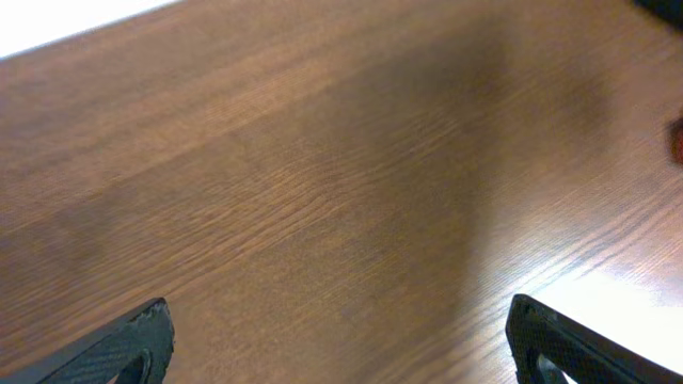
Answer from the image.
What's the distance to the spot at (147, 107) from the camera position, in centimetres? 29.7
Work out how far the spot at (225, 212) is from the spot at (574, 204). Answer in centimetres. 31.9
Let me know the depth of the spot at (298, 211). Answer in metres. 0.290
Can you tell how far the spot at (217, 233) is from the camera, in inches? 10.9
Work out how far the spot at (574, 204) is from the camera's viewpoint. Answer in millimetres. 326
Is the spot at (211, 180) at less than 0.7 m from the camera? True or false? true
